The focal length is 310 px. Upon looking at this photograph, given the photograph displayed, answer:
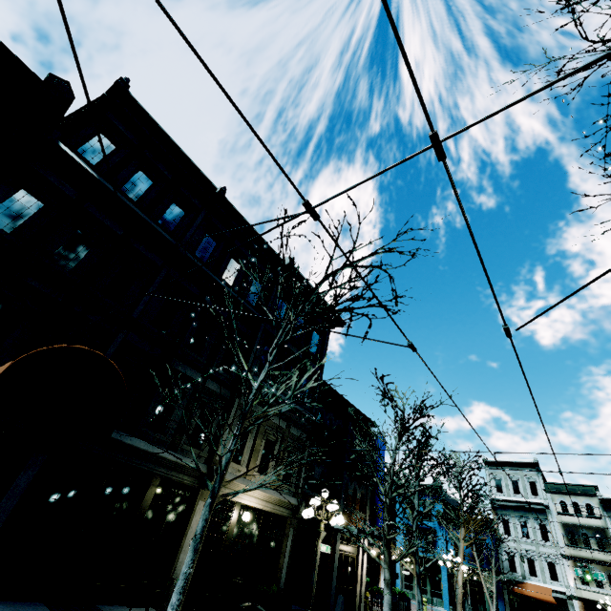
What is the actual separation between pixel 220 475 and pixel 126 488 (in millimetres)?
3785

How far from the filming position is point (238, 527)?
11227 mm

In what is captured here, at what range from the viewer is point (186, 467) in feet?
33.4

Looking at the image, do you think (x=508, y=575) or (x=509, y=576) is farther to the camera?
(x=509, y=576)

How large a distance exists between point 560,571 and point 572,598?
187 cm

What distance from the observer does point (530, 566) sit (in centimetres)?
2930

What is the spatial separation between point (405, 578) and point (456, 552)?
6.52 m

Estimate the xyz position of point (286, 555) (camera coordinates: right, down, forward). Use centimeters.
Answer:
(-77, 1026, 1255)

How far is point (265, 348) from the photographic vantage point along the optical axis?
48.3 ft

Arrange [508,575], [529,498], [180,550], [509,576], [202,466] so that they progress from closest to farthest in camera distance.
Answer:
1. [180,550]
2. [202,466]
3. [508,575]
4. [509,576]
5. [529,498]

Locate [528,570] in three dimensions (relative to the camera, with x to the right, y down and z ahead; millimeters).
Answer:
(21309, 25325, 29203)

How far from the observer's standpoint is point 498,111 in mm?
2271

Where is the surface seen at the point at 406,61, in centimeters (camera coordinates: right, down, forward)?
(71, -172, 215)

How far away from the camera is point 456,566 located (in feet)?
57.3

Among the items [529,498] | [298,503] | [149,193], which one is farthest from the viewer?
[529,498]

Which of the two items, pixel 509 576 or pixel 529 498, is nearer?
pixel 509 576

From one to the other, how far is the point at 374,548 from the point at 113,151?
4682 centimetres

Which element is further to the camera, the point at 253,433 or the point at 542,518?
the point at 542,518

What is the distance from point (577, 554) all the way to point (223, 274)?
132ft

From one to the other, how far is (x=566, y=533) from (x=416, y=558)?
25.0 meters

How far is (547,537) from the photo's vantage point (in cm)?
3000

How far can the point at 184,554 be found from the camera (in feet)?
31.0

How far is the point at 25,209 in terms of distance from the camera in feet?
28.6
